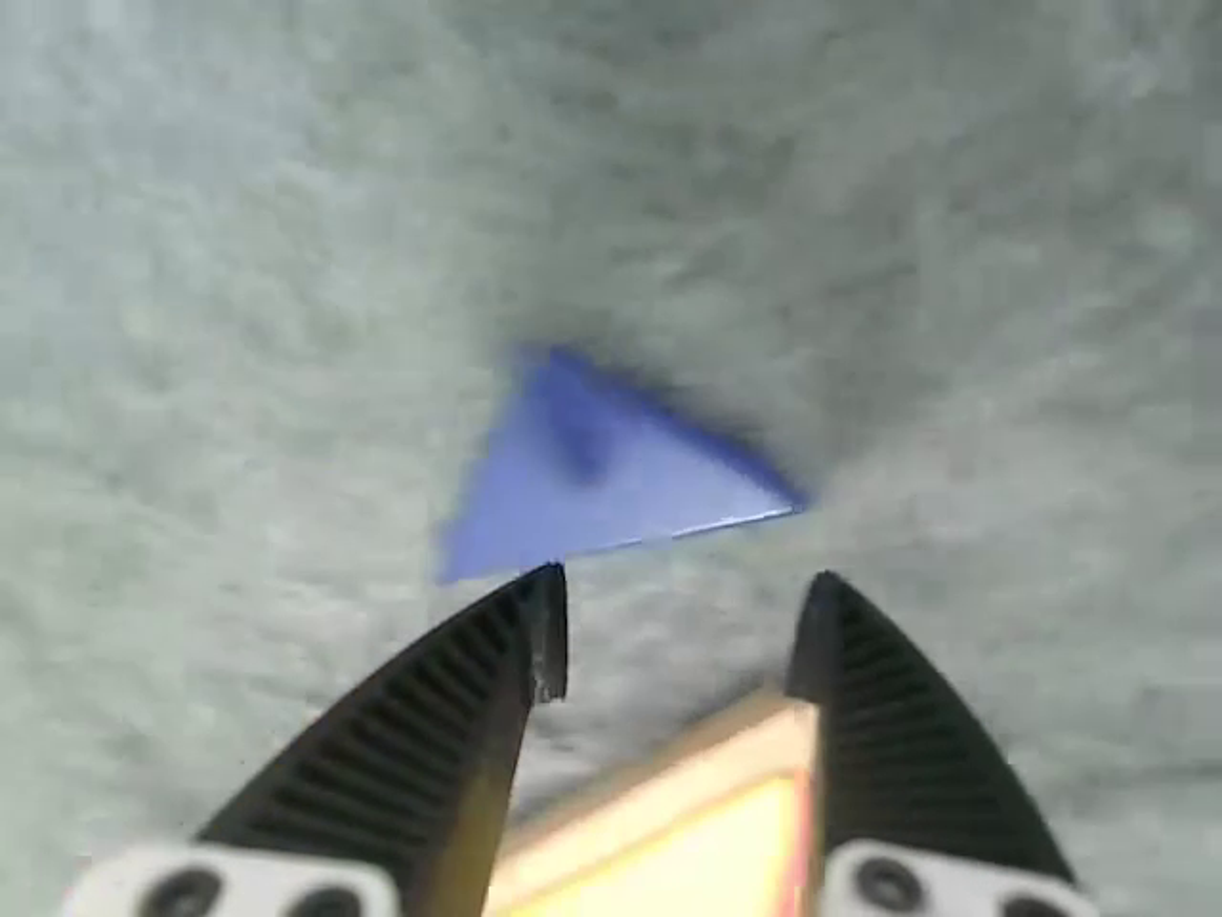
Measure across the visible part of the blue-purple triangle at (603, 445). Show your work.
Physical size ≈ 3.4 cm
Edges: (585, 356), (624, 545)
Size in the image = √((624 − 585)² + (545 − 356)²) = 193 px
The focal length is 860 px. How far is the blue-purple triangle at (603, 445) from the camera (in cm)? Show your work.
Depth = focal length × physical size / size in the image = 860 × 3.4 / 193 = 15.2 cm
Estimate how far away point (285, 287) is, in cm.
15.5
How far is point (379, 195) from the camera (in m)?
0.145
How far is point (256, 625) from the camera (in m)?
0.183
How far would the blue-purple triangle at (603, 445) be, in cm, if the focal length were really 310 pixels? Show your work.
Depth = focal length × physical size / size in the image = 310 × 3.4 / 193 = 5.5 cm
